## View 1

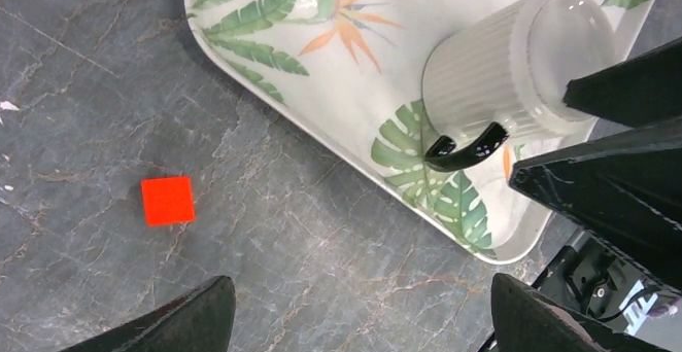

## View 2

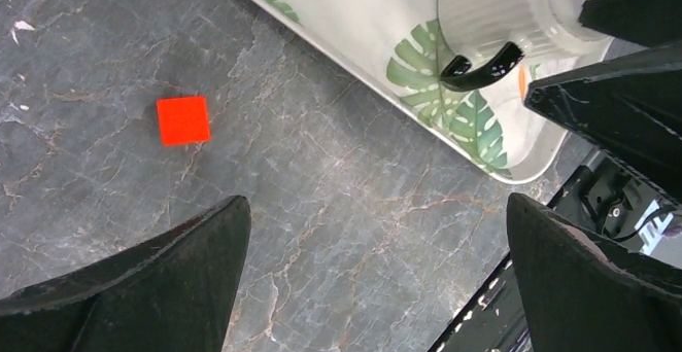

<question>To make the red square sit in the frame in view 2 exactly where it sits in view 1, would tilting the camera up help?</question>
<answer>Yes.</answer>
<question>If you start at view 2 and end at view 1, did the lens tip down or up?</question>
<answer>Up.</answer>
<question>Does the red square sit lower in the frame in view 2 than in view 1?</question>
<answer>No.</answer>
